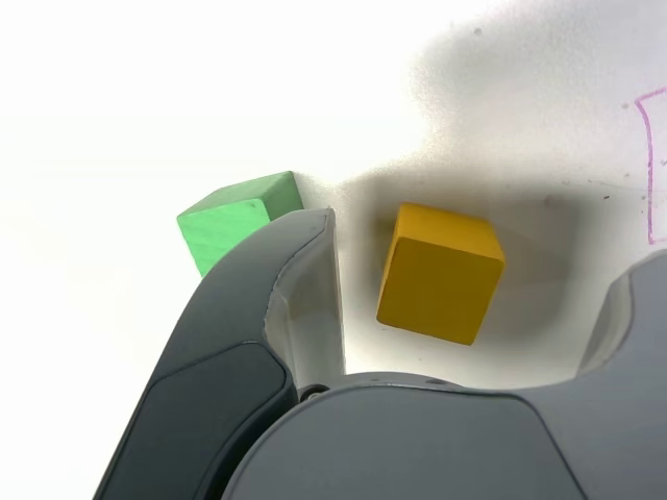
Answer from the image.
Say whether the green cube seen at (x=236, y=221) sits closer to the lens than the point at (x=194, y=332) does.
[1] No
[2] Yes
1
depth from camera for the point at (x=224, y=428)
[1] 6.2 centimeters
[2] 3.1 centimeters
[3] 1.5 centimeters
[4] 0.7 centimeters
1
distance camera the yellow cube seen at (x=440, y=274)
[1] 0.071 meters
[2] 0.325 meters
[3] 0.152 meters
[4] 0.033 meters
3
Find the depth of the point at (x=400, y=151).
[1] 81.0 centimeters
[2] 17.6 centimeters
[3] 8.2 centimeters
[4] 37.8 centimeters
2
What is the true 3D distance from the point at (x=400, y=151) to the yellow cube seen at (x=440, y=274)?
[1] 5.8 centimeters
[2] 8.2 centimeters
1
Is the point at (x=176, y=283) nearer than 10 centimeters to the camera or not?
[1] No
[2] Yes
1
